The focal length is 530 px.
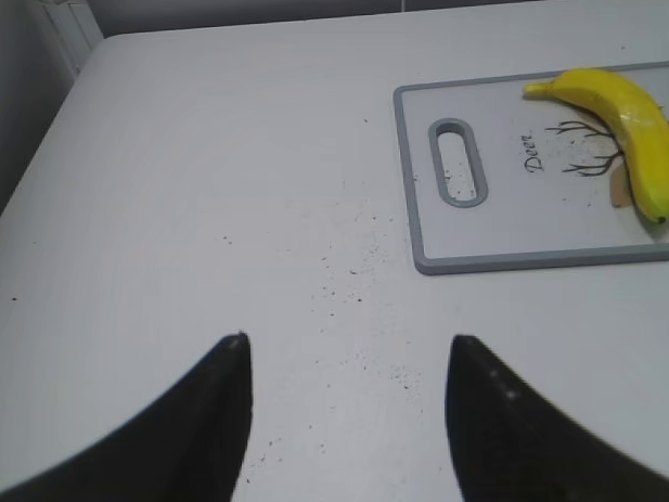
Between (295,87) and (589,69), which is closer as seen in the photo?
(589,69)

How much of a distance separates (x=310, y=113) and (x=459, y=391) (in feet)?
1.491

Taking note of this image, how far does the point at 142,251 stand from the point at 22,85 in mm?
306

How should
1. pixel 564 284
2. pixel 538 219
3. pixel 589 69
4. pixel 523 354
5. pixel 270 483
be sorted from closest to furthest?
1. pixel 270 483
2. pixel 523 354
3. pixel 564 284
4. pixel 538 219
5. pixel 589 69

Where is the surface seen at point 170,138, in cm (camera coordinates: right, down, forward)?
(-16.2, -11.2, 52.6)

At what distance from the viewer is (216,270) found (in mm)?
424

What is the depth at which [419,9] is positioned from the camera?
25.78 inches

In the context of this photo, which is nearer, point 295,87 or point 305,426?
point 305,426

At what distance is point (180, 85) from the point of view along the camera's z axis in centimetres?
57.8

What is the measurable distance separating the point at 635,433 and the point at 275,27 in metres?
0.546

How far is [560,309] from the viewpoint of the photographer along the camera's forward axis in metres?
0.376

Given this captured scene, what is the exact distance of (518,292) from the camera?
1.271ft

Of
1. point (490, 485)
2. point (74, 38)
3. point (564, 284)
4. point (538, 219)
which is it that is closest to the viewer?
point (490, 485)

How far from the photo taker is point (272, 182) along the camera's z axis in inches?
18.74

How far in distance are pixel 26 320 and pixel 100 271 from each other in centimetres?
6.2

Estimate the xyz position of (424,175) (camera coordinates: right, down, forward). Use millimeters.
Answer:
(78, -66, 457)

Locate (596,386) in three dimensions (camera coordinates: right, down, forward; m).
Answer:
(0.167, 0.086, 0.342)

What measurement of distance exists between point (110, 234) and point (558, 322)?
36.2 centimetres

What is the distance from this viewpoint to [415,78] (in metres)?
0.547

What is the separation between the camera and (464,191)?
1.467 feet

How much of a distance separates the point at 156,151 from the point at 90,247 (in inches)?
4.67

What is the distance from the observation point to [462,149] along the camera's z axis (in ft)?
1.568

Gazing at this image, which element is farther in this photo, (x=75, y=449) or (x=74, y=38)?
(x=74, y=38)
